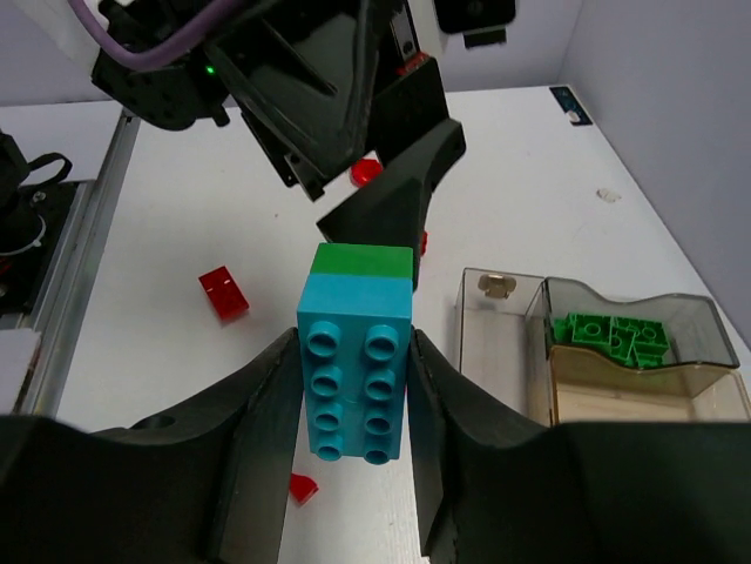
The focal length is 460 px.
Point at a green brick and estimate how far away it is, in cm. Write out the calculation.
Position in the image: (366, 260)
Endpoints: (314, 258), (413, 263)
Span in pixels = √((413 - 314)² + (263 - 258)²) = 99 px
True span ≈ 3.1 cm
Distance = focal length × true span / span in pixels = 460 × 3.1 / 99 = 14.4 cm
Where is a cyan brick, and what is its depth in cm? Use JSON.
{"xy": [356, 376], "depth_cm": 14.1}
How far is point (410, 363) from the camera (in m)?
0.125
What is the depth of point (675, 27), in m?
0.539
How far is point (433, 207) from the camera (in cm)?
59.9
